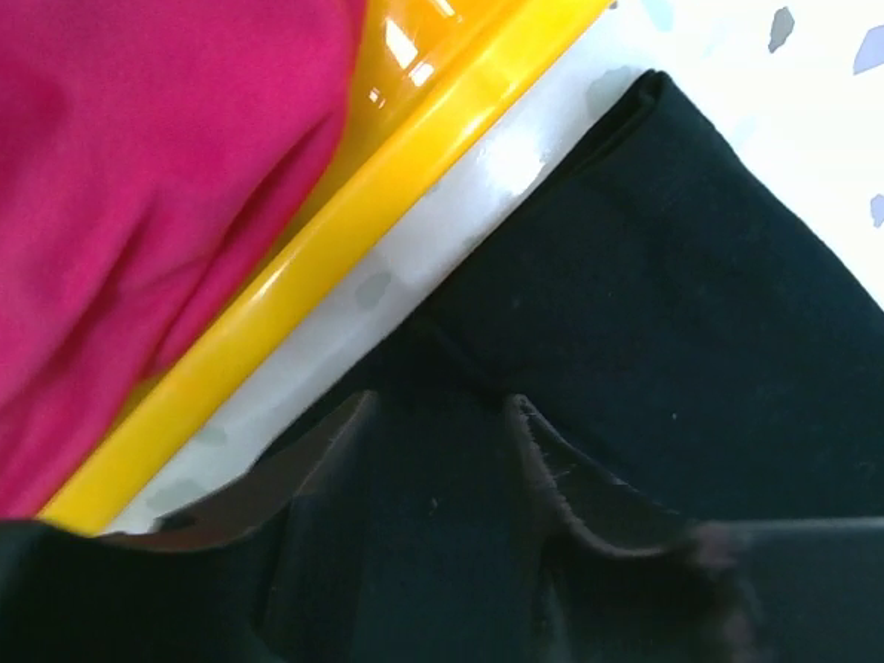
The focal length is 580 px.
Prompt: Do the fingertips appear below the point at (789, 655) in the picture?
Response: No.

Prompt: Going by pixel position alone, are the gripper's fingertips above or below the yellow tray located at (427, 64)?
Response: Below.

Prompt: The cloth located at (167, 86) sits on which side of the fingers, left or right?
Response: Left.

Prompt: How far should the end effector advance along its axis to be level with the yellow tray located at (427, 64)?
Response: 7.4 cm.

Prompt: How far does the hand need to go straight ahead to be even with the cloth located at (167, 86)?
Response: 1.9 cm.

